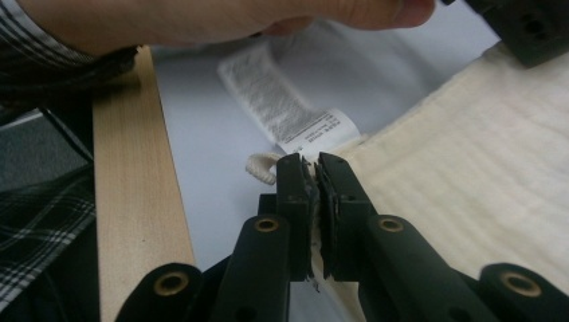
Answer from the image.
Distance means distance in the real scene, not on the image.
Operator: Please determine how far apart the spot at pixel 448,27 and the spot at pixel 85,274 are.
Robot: Around 289 mm.
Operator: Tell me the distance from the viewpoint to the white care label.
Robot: Around 153 mm.
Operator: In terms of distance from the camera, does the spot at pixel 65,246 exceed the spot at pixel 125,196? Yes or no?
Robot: Yes.
